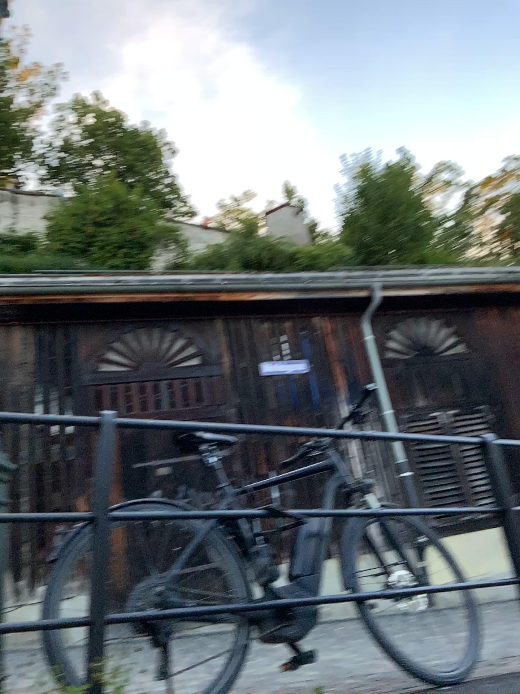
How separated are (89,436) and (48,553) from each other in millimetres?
373

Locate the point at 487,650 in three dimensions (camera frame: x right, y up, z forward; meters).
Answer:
(0.98, -1.33, 2.47)

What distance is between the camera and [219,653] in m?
1.97

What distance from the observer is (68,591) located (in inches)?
68.9

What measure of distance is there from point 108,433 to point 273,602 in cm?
85

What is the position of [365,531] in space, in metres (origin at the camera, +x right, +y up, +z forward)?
(0.43, -0.77, 2.32)

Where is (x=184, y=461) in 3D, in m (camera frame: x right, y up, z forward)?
(-0.31, -0.51, 2.43)

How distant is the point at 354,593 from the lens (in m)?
2.24

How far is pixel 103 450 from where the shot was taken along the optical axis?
6.34 ft

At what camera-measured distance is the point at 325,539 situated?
230cm

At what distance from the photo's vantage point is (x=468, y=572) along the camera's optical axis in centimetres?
260

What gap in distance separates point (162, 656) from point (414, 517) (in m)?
1.14

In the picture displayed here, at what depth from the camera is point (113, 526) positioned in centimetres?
195

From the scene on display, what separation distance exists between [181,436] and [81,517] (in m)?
0.67

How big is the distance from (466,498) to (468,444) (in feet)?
0.92

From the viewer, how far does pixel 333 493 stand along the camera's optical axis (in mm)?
2525

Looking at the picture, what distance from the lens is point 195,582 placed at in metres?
2.02
